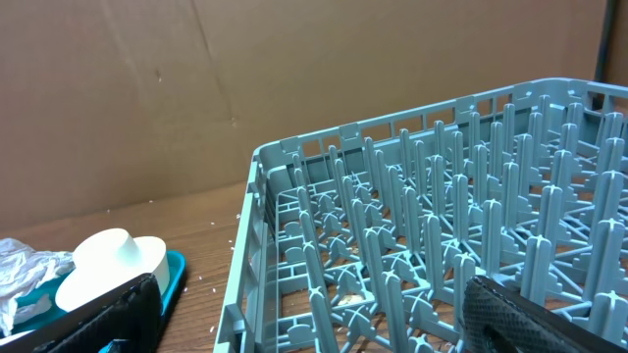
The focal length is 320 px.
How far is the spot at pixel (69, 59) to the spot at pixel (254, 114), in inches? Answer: Roughly 12.9 in.
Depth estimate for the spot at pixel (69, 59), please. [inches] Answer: About 21.3 in from the camera.
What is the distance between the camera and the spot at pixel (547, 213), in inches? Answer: About 10.7 in from the camera.
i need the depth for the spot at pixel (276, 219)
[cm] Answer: Its depth is about 44.8 cm.
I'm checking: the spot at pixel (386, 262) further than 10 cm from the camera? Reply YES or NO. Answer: YES
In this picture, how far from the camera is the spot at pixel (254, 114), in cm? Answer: About 59.0 cm.
